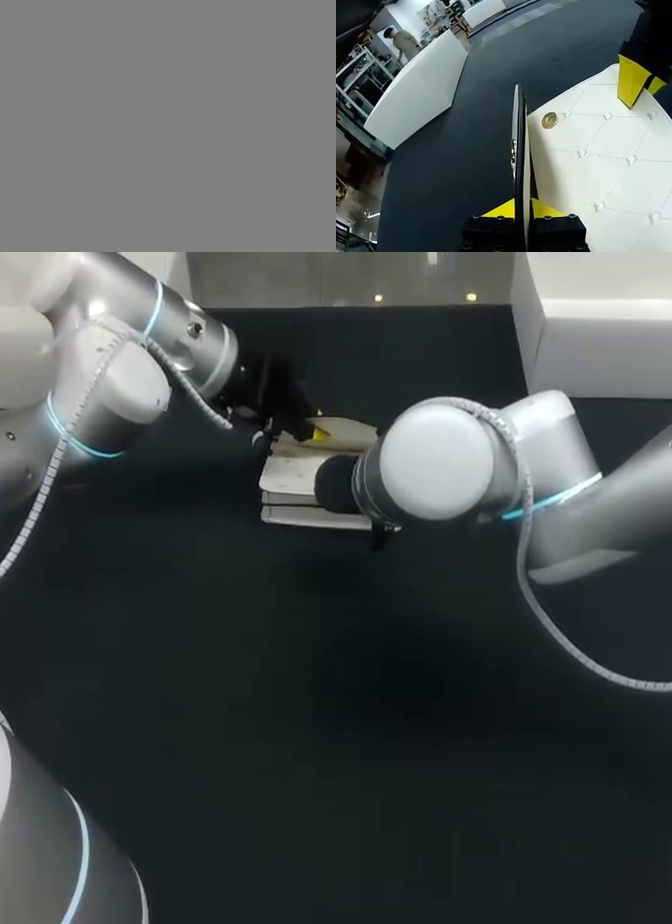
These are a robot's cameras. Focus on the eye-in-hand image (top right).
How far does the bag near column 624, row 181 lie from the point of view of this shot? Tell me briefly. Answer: The distance between the lens and the bag near column 624, row 181 is 10.5 cm.
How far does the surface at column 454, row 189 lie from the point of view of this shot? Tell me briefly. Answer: The distance between the lens and the surface at column 454, row 189 is 26.3 cm.
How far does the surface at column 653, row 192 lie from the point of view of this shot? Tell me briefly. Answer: The distance between the lens and the surface at column 653, row 192 is 8.4 cm.
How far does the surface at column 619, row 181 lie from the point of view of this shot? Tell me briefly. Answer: The distance between the lens and the surface at column 619, row 181 is 10.8 cm.
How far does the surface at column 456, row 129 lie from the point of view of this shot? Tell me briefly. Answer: The distance between the lens and the surface at column 456, row 129 is 37.0 cm.
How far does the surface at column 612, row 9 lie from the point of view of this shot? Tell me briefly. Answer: The distance between the lens and the surface at column 612, row 9 is 38.3 cm.
